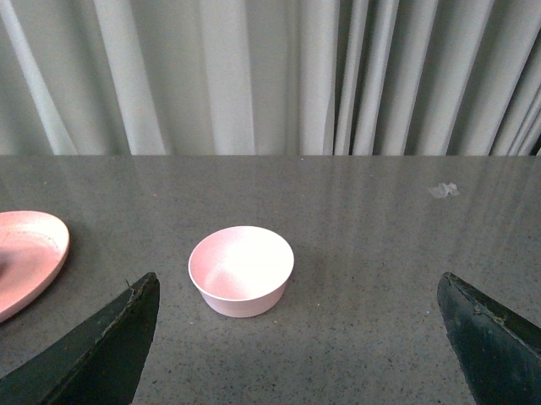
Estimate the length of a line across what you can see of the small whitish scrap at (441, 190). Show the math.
Actual size ≈ 5.2 cm
Endpoints: (428, 190), (457, 190)
Size in the image = 457 − 428 = 29 px
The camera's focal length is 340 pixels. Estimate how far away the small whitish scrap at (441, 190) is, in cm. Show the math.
Depth = focal length × actual size ÷ size in the image = 340 × 5.2 ÷ 29 = 61.0 cm
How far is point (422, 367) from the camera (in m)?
0.322
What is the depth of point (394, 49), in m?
0.590
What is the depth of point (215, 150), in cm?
73.4
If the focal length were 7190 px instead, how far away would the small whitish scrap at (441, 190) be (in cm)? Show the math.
Depth = focal length × actual size ÷ size in the image = 7190 × 5.2 ÷ 29 = 1289.2 cm
